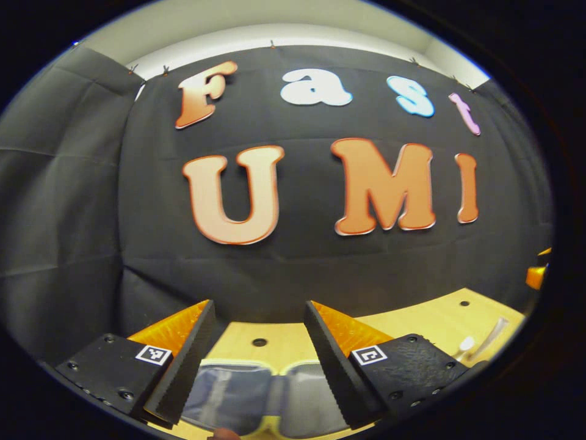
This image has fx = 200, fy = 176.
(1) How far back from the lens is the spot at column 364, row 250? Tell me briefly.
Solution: About 609 millimetres from the camera.
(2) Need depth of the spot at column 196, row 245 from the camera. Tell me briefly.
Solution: The depth is 613 millimetres.
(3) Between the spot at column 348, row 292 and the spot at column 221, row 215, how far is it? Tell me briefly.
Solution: 532 millimetres
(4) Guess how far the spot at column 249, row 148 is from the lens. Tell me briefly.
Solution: That's 571 millimetres.
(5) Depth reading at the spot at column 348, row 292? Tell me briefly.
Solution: 636 millimetres, roughly.
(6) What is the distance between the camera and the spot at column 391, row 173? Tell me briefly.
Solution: 557 millimetres, roughly.
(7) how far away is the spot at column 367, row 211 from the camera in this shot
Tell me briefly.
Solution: Estimated at 579 millimetres.
